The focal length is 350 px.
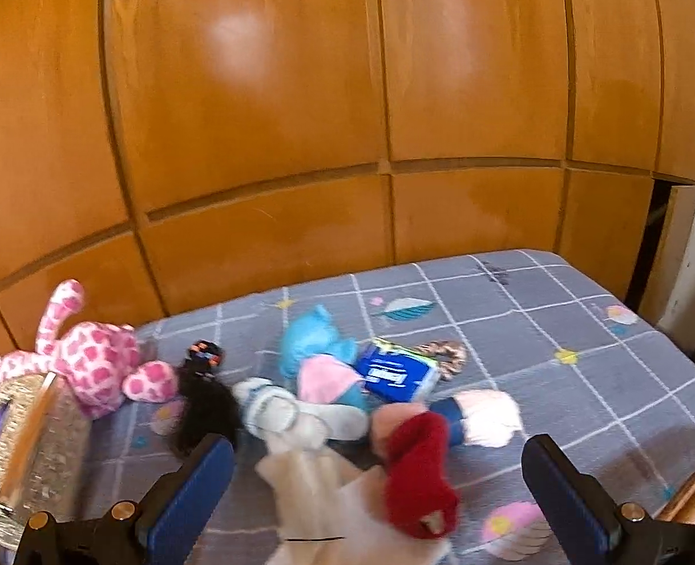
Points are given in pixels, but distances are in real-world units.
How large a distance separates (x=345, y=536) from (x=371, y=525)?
29 millimetres

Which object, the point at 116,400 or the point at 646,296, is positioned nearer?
the point at 116,400

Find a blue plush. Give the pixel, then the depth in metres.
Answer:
(311, 344), 0.338 metres

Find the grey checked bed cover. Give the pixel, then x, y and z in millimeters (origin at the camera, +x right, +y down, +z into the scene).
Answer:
(585, 333), at (304, 56, 372)

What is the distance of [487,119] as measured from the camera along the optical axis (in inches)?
20.05

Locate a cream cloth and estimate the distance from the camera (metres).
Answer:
[339,527], 0.182 metres

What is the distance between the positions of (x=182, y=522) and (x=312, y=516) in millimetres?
146

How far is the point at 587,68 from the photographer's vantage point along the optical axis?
1.559ft

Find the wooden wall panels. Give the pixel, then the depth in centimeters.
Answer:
(328,104), 45.8 centimeters

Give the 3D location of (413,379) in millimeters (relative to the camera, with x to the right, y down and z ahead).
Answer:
(59, 87, 304)

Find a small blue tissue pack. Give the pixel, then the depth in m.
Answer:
[396, 372], 0.314 m

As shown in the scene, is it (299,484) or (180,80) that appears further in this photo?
(180,80)

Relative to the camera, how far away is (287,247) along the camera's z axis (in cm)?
54.5

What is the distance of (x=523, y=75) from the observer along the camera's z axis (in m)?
0.48

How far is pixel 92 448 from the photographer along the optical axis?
284 mm

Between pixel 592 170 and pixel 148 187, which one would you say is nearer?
pixel 148 187

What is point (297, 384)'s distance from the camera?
35.9 cm

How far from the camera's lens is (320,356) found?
0.33 metres

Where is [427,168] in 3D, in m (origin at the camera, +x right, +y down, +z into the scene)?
(0.125, -0.187, 0.536)

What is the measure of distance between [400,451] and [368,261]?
39.0 centimetres

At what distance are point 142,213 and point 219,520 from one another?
17.04 inches

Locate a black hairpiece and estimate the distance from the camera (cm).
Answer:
(202, 407), 30.5 cm

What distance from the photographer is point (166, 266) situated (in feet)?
1.67
